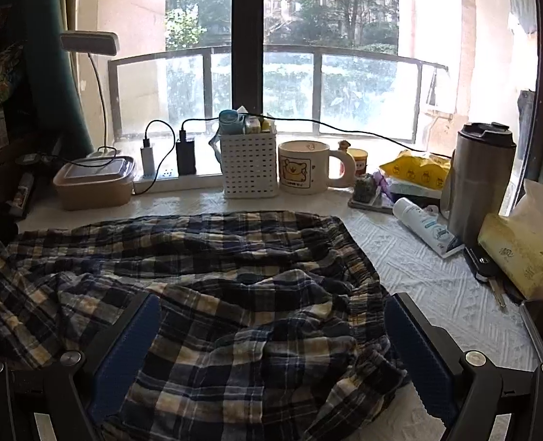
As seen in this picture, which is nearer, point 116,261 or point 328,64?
point 116,261

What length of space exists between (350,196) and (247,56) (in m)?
0.349

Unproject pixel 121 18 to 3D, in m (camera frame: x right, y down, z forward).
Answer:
(-1.096, -1.463, 1.601)

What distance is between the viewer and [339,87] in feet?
6.264

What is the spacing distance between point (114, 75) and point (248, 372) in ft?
7.729

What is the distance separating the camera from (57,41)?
402mm

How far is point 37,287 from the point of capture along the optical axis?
22.5 cm

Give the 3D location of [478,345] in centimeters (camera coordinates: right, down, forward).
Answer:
(19.5, 11.9, 21.5)

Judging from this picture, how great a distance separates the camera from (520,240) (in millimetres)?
255

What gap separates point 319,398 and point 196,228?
26.8 centimetres

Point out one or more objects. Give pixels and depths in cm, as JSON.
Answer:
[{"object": "pants", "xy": [203, 308], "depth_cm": 23.2}]

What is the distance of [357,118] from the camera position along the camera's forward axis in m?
2.018

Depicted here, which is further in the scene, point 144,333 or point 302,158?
point 302,158

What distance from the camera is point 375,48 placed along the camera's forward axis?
1750mm

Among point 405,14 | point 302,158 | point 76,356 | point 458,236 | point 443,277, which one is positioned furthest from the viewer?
point 405,14

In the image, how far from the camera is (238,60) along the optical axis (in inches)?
21.57

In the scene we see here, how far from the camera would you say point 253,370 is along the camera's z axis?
0.179 metres

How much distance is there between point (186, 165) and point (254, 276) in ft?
1.096
